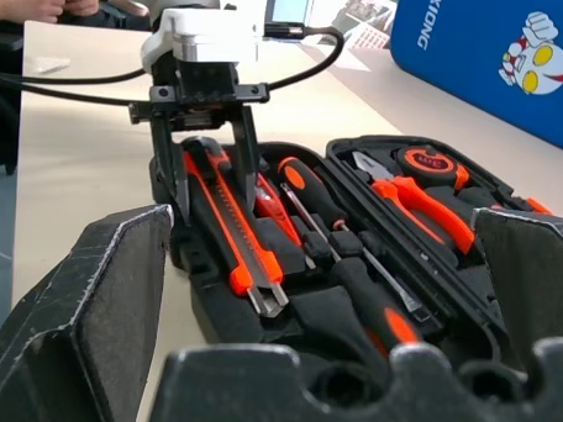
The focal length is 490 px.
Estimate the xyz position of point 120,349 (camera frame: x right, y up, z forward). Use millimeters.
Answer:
(-23, -20, 70)

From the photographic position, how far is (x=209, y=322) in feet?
0.813

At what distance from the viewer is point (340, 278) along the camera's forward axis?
28.8 cm

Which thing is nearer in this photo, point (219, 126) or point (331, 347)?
point (331, 347)

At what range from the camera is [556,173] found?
54.2 cm

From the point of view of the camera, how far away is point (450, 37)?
0.696 meters

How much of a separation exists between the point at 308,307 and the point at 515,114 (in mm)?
519

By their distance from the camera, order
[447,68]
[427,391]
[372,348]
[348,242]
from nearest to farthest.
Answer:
[427,391] → [372,348] → [348,242] → [447,68]

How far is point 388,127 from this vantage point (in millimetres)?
560

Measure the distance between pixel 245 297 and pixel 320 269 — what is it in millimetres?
62

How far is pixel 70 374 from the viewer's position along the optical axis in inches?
2.43

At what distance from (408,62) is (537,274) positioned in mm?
741

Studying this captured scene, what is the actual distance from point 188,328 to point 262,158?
173 millimetres

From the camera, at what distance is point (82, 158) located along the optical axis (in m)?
0.383

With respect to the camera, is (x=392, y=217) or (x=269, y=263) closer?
(x=269, y=263)

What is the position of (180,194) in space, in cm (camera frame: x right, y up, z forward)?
(-6.2, 1.1, 30.2)

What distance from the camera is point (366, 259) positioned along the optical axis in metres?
0.315

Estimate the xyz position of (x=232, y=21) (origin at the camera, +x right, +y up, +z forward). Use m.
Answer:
(-0.027, 0.105, 0.267)

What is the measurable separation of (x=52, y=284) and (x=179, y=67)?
249mm

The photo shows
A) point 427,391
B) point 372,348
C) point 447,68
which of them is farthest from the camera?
point 447,68

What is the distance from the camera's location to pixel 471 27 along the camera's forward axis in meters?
0.669

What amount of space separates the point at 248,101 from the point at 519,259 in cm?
24.7
